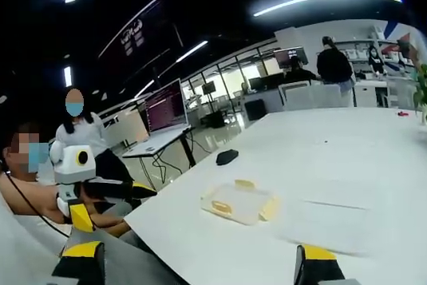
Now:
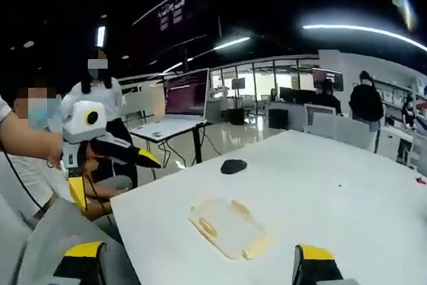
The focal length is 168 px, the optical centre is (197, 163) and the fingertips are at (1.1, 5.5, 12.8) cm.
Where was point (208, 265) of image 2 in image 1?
[232, 236]
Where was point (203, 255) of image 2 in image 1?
[225, 230]
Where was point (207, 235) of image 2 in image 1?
[222, 214]
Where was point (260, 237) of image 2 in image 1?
[270, 199]
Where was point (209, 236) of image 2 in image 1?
[224, 214]
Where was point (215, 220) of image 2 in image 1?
[226, 201]
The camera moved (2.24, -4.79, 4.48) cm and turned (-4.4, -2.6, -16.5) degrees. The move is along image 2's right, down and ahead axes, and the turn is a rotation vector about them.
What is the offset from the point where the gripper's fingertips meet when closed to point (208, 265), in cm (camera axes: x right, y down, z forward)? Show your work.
In image 1: (232, 236)
Lens distortion: too large to triangulate
Depth ~ 26.3 cm
Right of the camera ~ 2.1 cm
Down from the camera ~ 18.5 cm
From the fingertips = (right, down, depth) - fingertips = (2.1, 18.5, 26.3) - (1.1, 5.5, 12.8) = (1.0, 13.0, 13.5) cm
Between the fingers? no
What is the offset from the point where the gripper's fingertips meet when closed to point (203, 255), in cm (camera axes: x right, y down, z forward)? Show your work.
In image 1: (225, 230)
Lens distortion: too large to triangulate
Depth ~ 28.8 cm
Right of the camera ~ 1.3 cm
Down from the camera ~ 17.6 cm
From the fingertips = (right, down, depth) - fingertips = (1.3, 17.6, 28.8) - (1.1, 5.5, 12.8) = (0.2, 12.1, 16.0) cm
Between the fingers? no
